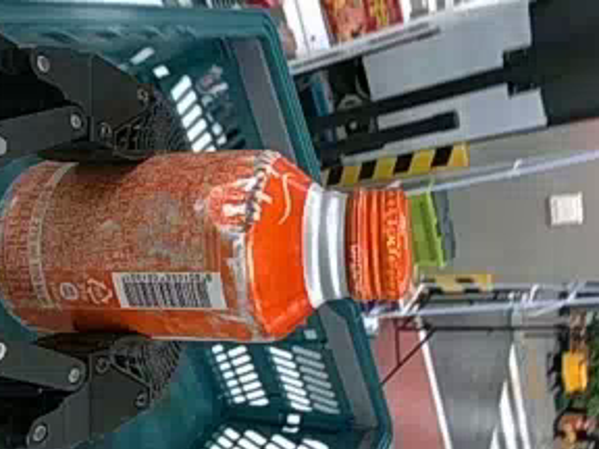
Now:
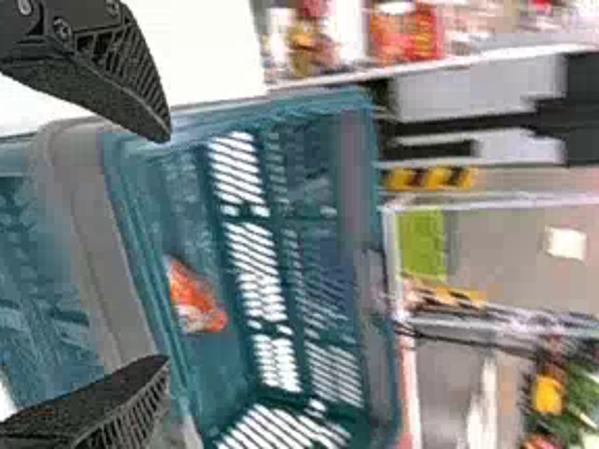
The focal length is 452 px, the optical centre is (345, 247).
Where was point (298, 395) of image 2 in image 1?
[269, 411]
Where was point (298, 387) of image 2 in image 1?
[266, 400]
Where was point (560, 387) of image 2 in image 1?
[587, 362]
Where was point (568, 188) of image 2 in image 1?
[559, 149]
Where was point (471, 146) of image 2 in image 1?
[450, 118]
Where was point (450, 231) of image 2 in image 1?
[443, 213]
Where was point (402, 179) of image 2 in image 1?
[388, 168]
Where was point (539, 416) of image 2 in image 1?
[570, 395]
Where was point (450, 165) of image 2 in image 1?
[434, 144]
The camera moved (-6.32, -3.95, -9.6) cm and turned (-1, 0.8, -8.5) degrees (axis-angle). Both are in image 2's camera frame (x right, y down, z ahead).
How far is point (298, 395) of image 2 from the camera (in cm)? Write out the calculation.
Match in image 1: (269, 411)
Lens distortion: small
Without the rotation = (269, 411) rotated by (1, -0.8, 8.5) degrees = (240, 389)
Disparity in x = 240 - 298 = -58 px
Pixels from centre = 240 - 345 = -105 px
Depth = (focal length · move right - pixels from centre · move ahead) / disparity = (452 · (-6.32) - (-105) · (-9.6)) / (-58) = (-2856.64 - 1008) / (-58) = -3864.64 / (-58) = 66.6 cm
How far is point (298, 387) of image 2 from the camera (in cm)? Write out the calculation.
Match in image 1: (266, 400)
Lens distortion: small
Without the rotation = (266, 400) rotated by (1, -0.8, 8.5) degrees = (239, 378)
Disparity in x = 239 - 298 = -59 px
Pixels from centre = 239 - 345 = -106 px
Depth = (focal length · move right - pixels from centre · move ahead) / disparity = (452 · (-6.32) - (-106) · (-9.6)) / (-59) = (-2856.64 - 1017.6) / (-59) = -3874.24 / (-59) = 65.7 cm
